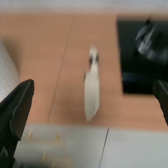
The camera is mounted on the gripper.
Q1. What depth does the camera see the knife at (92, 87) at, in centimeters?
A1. 46.8 centimeters

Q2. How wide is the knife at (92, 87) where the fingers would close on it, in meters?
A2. 0.044 meters

